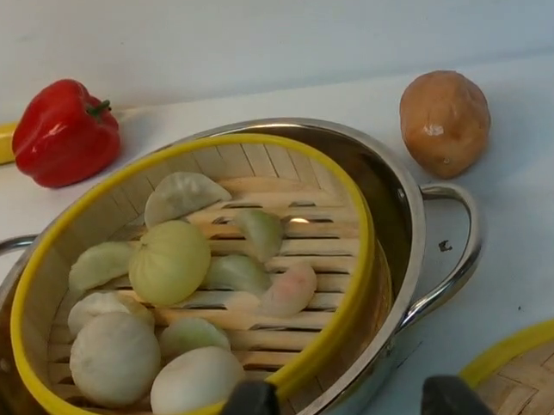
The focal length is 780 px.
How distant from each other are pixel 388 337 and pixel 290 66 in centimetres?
38.5

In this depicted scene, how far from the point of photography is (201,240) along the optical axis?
18.87 inches

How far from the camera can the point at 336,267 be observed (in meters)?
0.451

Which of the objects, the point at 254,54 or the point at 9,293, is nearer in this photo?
the point at 9,293

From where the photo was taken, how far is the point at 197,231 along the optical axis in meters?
0.484

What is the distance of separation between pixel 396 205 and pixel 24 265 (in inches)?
9.52

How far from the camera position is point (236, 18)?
2.241 ft

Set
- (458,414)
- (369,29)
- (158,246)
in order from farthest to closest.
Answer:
(369,29)
(158,246)
(458,414)

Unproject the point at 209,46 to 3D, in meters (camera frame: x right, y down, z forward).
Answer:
(-0.060, -0.145, 0.713)

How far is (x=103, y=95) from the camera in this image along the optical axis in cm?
79.3

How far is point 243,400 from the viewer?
0.107 m

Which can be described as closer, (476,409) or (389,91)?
(476,409)

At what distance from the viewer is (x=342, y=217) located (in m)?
0.474

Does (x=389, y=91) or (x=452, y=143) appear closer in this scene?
(x=452, y=143)

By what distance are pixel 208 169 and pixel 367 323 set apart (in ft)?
0.629

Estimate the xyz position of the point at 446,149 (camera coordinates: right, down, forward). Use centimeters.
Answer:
(11.4, -3.9, 52.1)

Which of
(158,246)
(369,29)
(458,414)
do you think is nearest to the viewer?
(458,414)

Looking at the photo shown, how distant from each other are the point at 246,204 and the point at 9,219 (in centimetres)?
28.2

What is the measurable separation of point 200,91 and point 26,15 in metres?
0.172

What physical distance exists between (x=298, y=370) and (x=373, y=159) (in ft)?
0.551

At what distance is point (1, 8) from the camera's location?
0.746 meters

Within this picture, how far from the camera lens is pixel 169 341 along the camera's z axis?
44.6cm

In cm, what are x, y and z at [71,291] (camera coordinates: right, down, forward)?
(-13.1, 5.4, 50.8)
